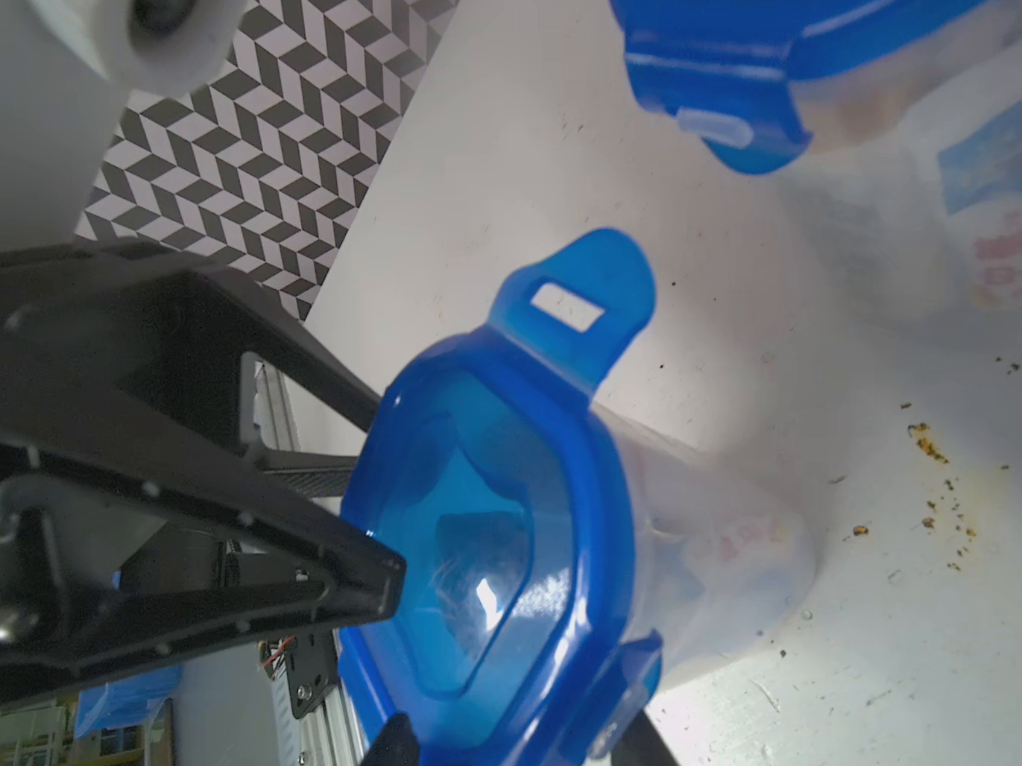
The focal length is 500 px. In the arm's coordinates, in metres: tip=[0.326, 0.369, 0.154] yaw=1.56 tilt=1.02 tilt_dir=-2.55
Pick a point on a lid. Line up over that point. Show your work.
Lid: at (720, 45)
Where the gripper would land: (485, 736)
Offset right in the image ≈ 0.061 m
Offset up in the image ≈ 0.097 m
Image right, in the arm's axes = (cos(yaw), sin(yaw)) = (cos(1.56), sin(1.56)) = (0.011, 1.000)
Image up, in the arm's axes = (-sin(yaw), cos(yaw)) = (-1.000, 0.011)
Move = offset right · image right + offset up · image up = 0.061 · (0.011, 1.000) + 0.097 · (-1.000, 0.011) = (-0.096, 0.062) m
Target = tip + move = (0.326, 0.369) + (-0.096, 0.062) = (0.230, 0.431) m
Length of the move = √((-0.096)² + 0.062²) = 0.114 m
Lined up to begin with (within 0.02 m)? 0.114 ≥ 0.02, so no
